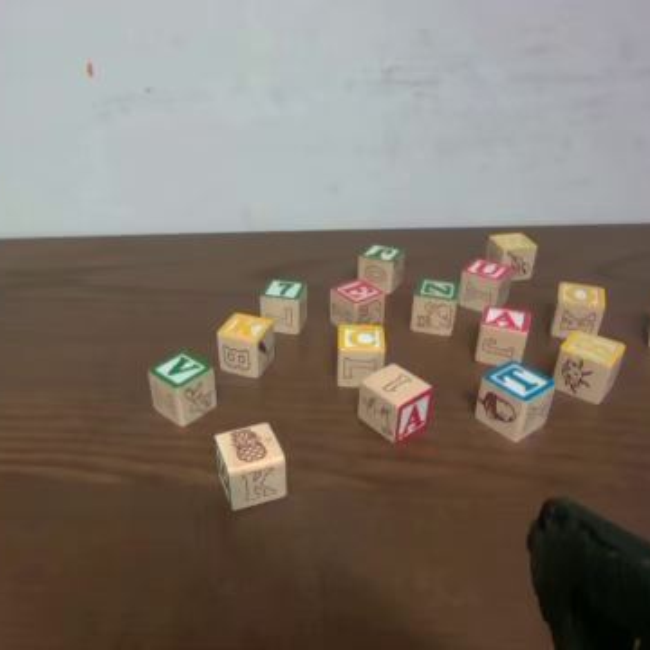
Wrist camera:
Query: Distance the end effector must still advance to draw even with the pale block at (246, 343)?
Result: Around 11 in.
